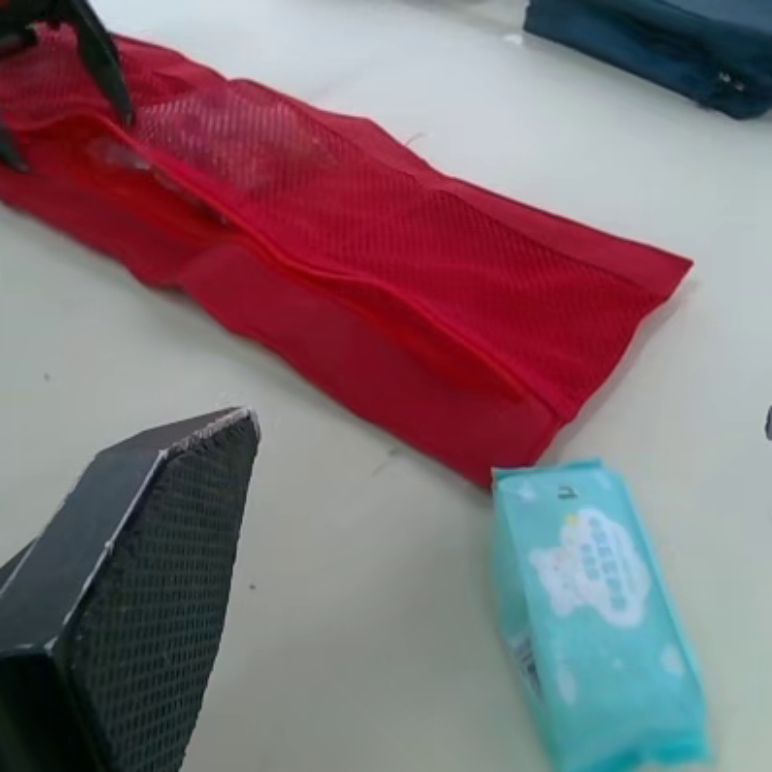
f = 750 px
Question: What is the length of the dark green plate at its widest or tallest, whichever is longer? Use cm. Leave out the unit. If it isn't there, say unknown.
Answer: unknown

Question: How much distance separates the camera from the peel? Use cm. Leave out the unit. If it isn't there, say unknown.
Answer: unknown

Question: At which pixel can you see the packet, and how far away, in cm? If it isn't there, say unknown.
Answer: x=600, y=625, 20.4 cm

